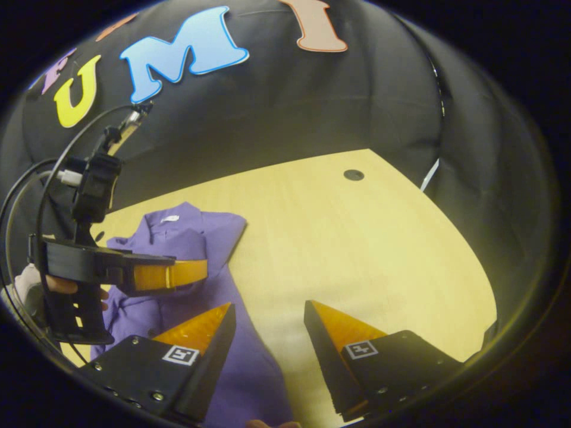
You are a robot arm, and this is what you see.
Does the spot at (162,323) lie beyond 20 in of the camera? No
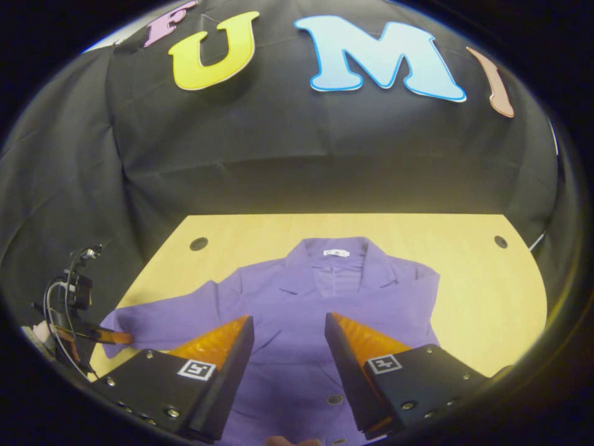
Does the spot at (428,200) lie beyond 8 in of the camera? Yes
